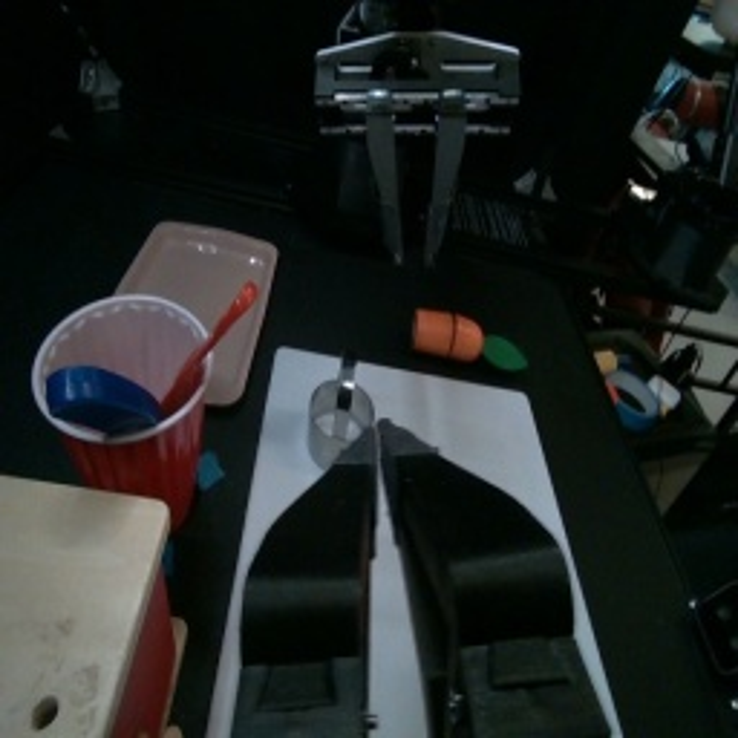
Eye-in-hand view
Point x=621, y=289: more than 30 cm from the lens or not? yes
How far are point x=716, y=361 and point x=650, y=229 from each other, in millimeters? approx 1151 mm
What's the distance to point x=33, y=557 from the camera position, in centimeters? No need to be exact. The depth is 20 cm.
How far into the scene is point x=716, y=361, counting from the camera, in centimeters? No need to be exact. The depth is 157 cm.
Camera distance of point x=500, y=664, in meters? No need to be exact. Somewhere near 0.07 m.
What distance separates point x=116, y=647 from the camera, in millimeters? It's roughly 186 mm from the lens.
